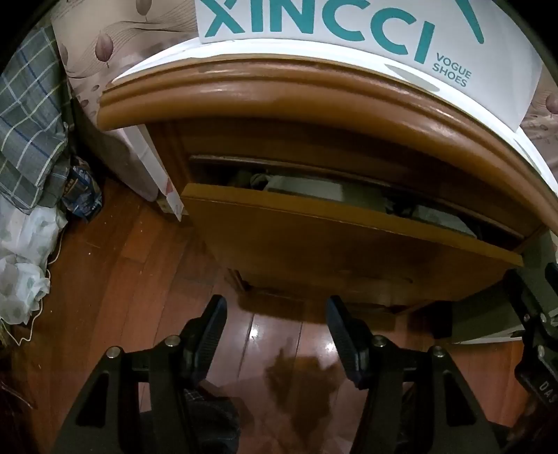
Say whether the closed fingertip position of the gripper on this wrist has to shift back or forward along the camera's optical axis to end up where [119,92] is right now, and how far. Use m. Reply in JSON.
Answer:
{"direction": "back", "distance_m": 0.042}

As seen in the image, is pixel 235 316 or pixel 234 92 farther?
pixel 235 316

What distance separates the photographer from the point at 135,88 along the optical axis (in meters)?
0.088

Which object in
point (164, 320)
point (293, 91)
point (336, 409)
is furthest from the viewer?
point (164, 320)

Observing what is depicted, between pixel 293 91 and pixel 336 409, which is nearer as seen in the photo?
pixel 293 91

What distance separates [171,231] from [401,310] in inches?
26.68

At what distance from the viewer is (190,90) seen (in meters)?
0.083

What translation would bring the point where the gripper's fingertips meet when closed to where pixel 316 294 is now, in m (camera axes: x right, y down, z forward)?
(0.101, 0.100, 0.383)

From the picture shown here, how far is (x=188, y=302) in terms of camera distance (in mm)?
504

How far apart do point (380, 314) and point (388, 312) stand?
0.081ft

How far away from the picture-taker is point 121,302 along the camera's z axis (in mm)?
490

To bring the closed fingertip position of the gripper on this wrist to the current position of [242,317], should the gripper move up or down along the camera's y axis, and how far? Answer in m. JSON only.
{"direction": "down", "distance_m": 0.153}

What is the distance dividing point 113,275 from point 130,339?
211 millimetres

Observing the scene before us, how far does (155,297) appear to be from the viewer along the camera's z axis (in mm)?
505

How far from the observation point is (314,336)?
0.476 metres

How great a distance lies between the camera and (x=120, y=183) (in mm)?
701

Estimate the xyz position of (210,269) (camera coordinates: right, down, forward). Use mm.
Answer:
(-171, 76, 547)

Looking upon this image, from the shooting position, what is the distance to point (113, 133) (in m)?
0.382

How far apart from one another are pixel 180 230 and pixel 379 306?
59.4 centimetres

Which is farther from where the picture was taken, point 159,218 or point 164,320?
point 159,218

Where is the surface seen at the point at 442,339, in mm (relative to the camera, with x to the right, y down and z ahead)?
(478, 285, 428)

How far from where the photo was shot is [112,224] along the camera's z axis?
0.611 m

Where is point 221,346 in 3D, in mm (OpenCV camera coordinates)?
(-131, 255, 461)

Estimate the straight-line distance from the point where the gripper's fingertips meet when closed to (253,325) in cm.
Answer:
39.8

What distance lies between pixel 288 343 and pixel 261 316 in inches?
3.66

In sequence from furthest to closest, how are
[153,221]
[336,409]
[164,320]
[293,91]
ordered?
1. [153,221]
2. [164,320]
3. [336,409]
4. [293,91]

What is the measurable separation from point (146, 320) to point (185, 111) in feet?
1.855
